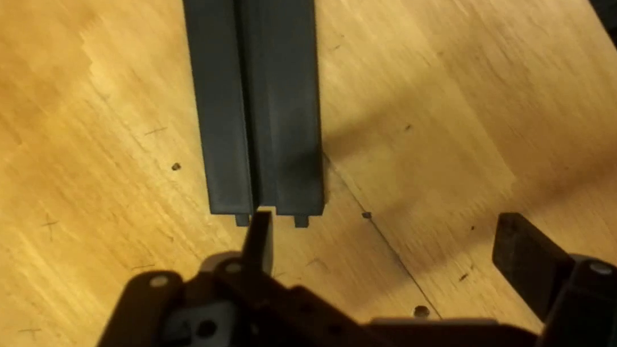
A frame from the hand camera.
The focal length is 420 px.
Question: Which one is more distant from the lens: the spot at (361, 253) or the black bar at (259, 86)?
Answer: The spot at (361, 253)

